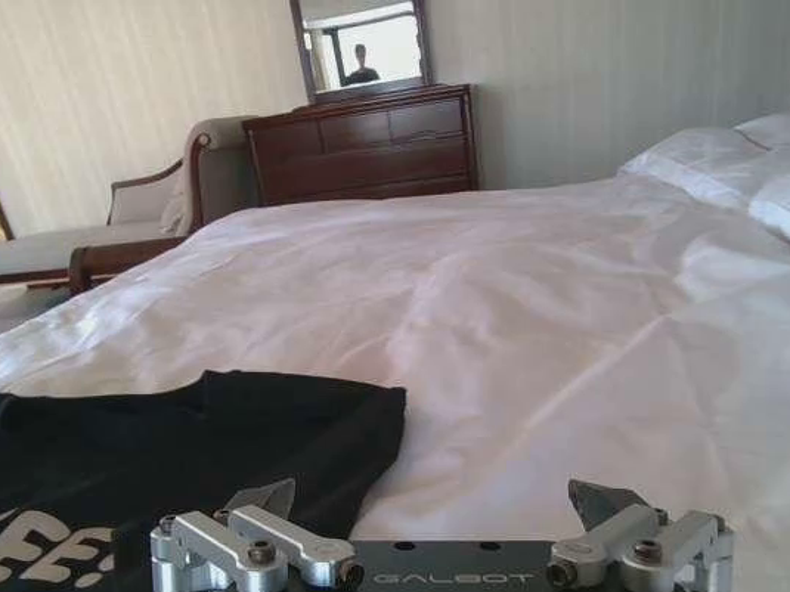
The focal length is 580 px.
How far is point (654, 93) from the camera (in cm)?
293.3
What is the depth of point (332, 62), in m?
3.116
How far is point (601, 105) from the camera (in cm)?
300.3
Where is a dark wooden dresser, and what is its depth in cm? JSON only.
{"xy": [403, 143], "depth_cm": 280.4}
